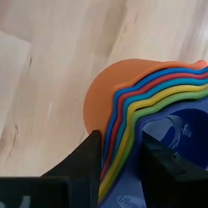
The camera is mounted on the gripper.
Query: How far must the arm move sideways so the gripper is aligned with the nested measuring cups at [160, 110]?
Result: right by 1.8 centimeters
